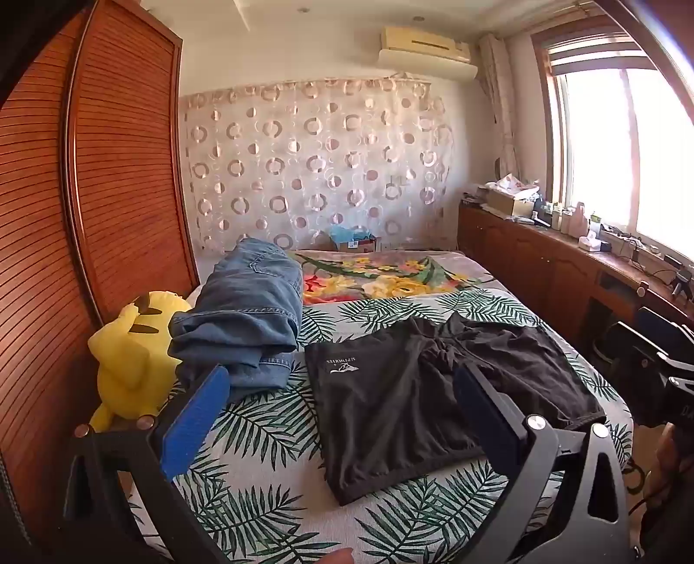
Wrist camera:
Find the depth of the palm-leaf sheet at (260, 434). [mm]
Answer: Approximately 267 mm.
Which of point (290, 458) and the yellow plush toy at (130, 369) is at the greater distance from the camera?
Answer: The yellow plush toy at (130, 369).
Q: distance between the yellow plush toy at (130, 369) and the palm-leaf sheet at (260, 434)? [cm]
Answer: Approximately 39.0 cm.
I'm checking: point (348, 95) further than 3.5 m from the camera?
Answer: No.
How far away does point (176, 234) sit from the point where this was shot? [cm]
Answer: Approximately 107.3 cm.
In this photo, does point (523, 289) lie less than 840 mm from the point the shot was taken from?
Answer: No.
